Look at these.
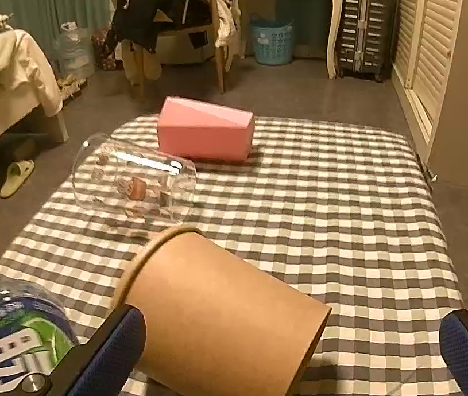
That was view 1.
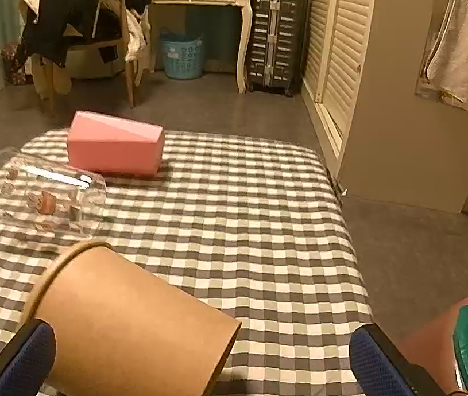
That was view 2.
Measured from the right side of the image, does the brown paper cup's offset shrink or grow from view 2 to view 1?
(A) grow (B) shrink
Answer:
(B)
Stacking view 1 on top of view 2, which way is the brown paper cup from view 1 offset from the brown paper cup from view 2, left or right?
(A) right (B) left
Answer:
(A)
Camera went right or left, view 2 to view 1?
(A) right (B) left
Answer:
(B)
